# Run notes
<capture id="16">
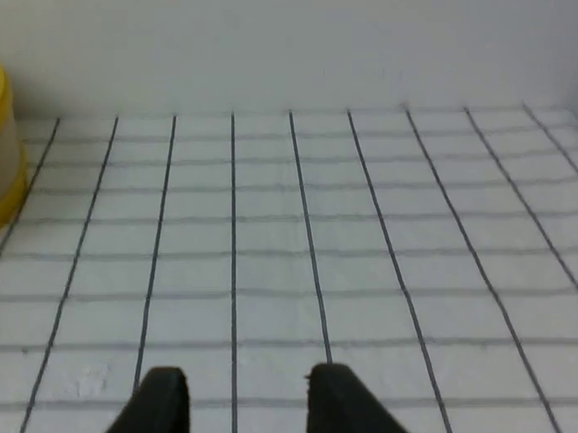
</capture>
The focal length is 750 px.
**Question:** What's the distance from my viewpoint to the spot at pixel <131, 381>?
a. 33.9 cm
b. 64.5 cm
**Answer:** a

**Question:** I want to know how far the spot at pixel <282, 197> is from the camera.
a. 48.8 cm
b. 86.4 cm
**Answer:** a

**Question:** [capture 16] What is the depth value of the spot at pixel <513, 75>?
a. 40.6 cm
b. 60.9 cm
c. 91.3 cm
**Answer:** b

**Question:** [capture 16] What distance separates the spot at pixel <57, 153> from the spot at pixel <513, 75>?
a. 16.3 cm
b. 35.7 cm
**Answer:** b

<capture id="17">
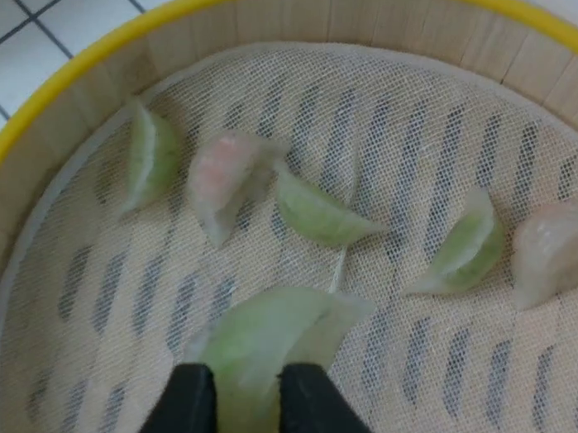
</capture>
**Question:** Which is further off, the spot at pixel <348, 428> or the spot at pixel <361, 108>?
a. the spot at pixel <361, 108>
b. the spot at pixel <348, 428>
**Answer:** a

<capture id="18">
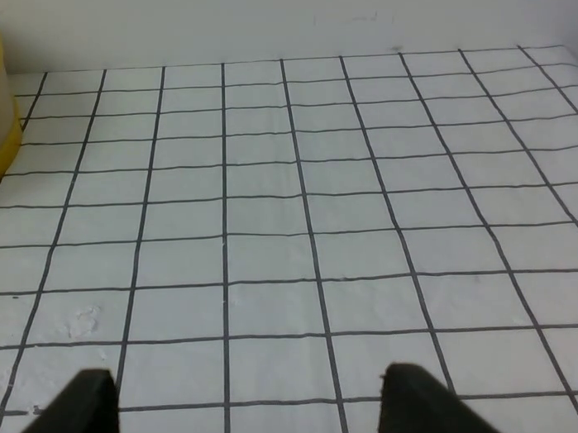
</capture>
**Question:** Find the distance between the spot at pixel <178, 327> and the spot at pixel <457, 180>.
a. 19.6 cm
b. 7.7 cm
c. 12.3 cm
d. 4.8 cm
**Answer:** a

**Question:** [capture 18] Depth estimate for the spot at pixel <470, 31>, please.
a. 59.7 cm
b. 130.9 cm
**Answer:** a

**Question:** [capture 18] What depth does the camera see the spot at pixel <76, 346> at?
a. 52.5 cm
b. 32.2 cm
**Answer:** b

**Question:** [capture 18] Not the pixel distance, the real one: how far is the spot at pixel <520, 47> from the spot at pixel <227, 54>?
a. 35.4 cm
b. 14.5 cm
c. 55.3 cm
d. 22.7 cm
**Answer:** d

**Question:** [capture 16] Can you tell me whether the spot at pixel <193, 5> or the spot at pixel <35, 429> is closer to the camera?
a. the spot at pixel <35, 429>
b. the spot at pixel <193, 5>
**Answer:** a

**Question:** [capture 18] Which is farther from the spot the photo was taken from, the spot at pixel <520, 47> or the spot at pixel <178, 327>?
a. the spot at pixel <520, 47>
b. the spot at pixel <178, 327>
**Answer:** a

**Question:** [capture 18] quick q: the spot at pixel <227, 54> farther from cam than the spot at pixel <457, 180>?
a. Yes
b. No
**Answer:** a

